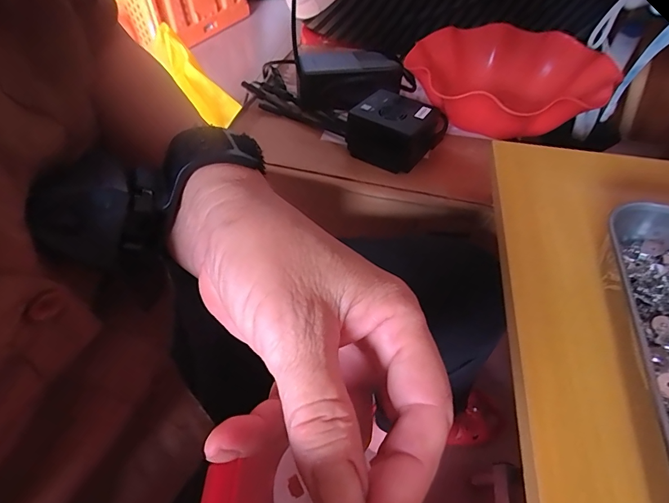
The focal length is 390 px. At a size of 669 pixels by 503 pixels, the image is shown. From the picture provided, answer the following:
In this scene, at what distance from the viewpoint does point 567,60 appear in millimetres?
485

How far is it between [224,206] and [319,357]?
0.065 meters

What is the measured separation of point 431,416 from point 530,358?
0.129 m

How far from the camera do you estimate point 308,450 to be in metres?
0.112

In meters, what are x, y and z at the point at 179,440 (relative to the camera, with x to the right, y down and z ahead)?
(-0.078, 0.095, 0.198)

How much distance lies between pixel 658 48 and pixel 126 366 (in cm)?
74.1

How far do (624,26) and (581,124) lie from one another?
8.20 inches

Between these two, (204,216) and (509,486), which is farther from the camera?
(509,486)

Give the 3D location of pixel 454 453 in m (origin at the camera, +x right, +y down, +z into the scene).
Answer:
(0.209, 0.352, 0.686)

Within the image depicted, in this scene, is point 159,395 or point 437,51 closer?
point 159,395

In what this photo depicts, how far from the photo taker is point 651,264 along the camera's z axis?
0.241m

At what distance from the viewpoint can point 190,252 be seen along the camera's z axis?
16.6cm

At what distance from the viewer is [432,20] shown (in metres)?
0.613

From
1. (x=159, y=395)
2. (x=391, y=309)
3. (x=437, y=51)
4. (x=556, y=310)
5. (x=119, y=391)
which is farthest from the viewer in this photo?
(x=437, y=51)

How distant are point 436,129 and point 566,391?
0.313 metres

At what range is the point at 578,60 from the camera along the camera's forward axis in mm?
473

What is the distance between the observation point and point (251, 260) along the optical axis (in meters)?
0.128

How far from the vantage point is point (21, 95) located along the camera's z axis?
135 millimetres

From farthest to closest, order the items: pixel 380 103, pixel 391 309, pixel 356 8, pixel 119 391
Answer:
pixel 356 8
pixel 380 103
pixel 119 391
pixel 391 309

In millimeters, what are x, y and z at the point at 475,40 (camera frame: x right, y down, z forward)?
(181, -270, 504)

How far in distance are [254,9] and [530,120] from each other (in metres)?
2.398

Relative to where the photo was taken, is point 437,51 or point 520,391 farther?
point 437,51

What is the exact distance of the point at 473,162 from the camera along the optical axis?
1.472ft
